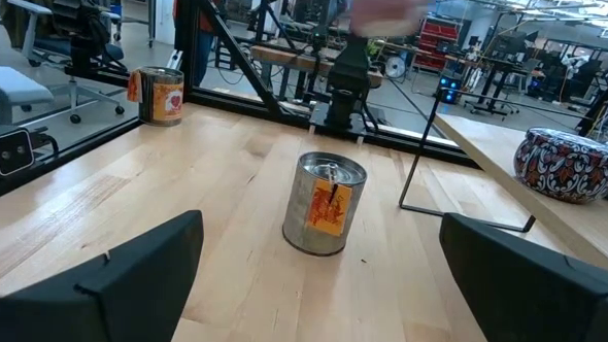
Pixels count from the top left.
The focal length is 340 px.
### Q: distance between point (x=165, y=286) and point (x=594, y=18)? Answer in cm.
~451.9 centimetres.

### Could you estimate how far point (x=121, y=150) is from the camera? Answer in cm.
~48.3 centimetres.

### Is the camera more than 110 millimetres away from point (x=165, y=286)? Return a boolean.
False

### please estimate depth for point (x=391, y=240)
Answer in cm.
~42.0 centimetres.

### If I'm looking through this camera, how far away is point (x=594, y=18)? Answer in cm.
~328.3 centimetres.

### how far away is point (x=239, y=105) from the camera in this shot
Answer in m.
~0.755 metres.

